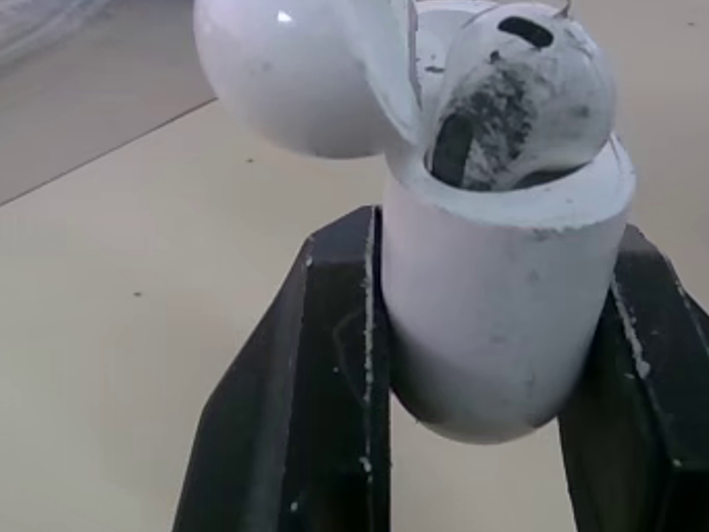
depth at the white earbud case at (491, 287):
63 mm.
distance the surface at (614, 221) to the white earbud case at (491, 287):
11 mm.
viewer distance to the surface at (593, 227):
61 mm.
more distant of the surface at (450, 173) / the surface at (109, 356):
The surface at (109, 356).
the surface at (57, 131) camera range:
295 mm.
distance from the surface at (450, 173) to the surface at (109, 356):
151 mm.
farther from camera (the surface at (614, 221) vs the surface at (142, 181)):
The surface at (142, 181).
